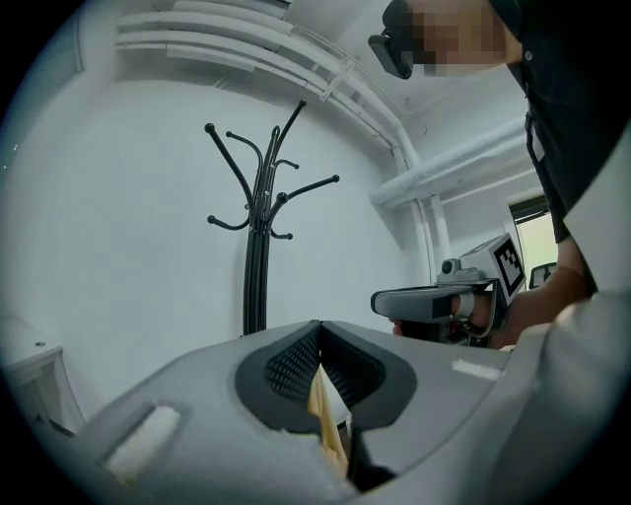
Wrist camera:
Input: Depth to the spot at pixel 354,191, please. Report lengths in centimeters.
Output: 129.5
Input: Is there a black coat stand in this image? Answer yes or no.
Output: yes
